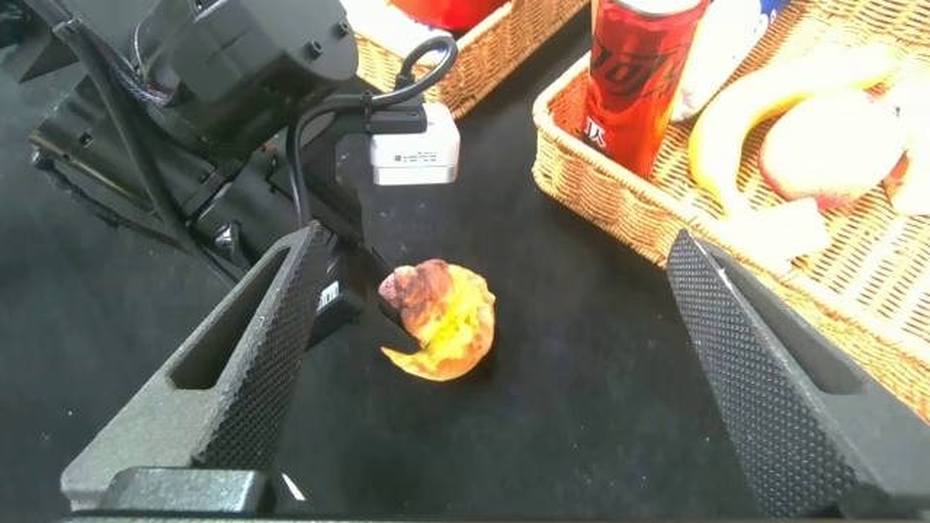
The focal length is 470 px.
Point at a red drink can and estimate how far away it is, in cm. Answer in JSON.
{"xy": [644, 28], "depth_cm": 23.4}
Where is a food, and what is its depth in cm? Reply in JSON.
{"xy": [441, 297], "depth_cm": 27.8}
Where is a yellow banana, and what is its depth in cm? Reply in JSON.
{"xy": [786, 82], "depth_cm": 34.5}
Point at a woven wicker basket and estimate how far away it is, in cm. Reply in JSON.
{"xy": [858, 285], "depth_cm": 30.5}
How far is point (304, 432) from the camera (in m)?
0.307
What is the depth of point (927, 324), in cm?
28.9
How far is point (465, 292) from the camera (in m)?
0.285
